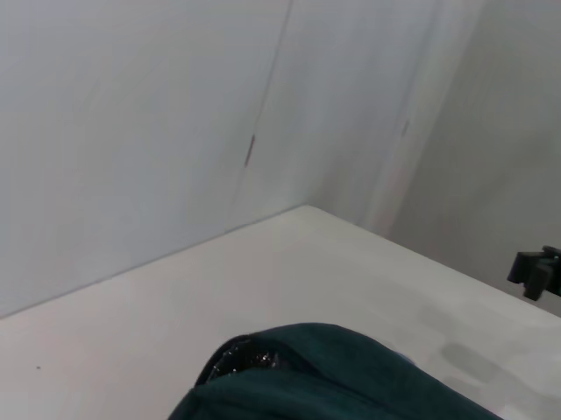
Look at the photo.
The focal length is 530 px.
Prompt: Estimate the distance that separates the point at (484, 159) and the point at (435, 363). (in centimetres)
Response: 105.4 centimetres

Prompt: How much distance separates the camera from the point at (96, 392) in centimetres?
Response: 42.2 centimetres

Prompt: How much is the distance from the point at (472, 370) to the point at (418, 231) in centimetres?
Response: 106.4 centimetres

